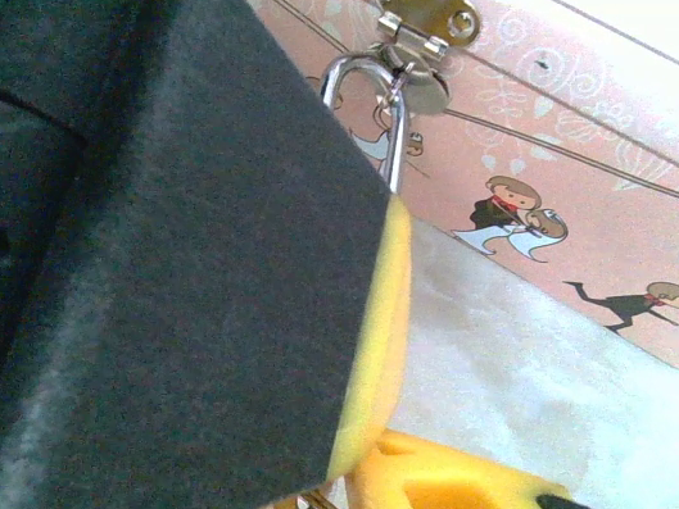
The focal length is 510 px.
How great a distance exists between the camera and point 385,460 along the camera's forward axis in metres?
0.07

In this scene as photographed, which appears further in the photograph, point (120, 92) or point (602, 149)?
point (602, 149)

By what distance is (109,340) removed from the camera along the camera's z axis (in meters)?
0.04

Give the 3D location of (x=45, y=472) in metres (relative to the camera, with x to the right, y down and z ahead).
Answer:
(-0.022, 0.016, 0.036)

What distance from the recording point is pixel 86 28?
0.141 ft

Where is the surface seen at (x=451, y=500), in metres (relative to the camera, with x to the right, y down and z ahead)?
(0.016, 0.036, 0.073)

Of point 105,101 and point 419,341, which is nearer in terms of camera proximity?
point 105,101

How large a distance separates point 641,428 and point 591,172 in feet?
0.28

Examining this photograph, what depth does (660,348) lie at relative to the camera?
6.00 inches

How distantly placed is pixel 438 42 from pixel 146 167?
79 mm

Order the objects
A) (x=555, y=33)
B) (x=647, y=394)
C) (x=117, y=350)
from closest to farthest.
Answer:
(x=117, y=350)
(x=555, y=33)
(x=647, y=394)

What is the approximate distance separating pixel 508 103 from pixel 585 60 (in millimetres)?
18

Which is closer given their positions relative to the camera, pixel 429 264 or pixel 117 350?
pixel 117 350

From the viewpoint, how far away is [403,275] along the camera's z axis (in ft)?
0.21

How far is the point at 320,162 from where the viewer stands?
0.175 ft

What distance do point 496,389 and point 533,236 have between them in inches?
1.78

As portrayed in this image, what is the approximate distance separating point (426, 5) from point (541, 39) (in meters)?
0.02

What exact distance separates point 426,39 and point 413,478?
8.2 centimetres

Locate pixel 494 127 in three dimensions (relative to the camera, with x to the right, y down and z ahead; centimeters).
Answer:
(3.4, -2.8, 11.3)

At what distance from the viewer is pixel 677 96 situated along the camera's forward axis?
0.287 feet

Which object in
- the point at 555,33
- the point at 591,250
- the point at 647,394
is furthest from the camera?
the point at 647,394

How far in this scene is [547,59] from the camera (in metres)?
0.09

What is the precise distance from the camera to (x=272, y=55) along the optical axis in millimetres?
50
